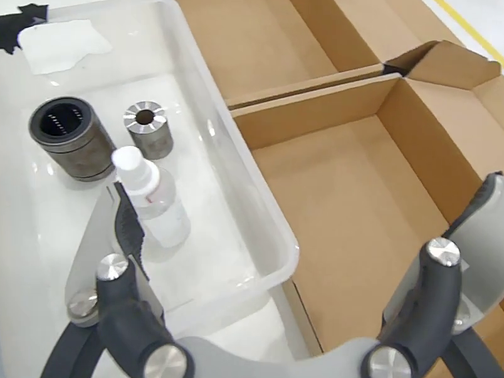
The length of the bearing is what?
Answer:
0.082 meters
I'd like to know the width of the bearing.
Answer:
0.051 meters
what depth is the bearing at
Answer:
0.243 meters
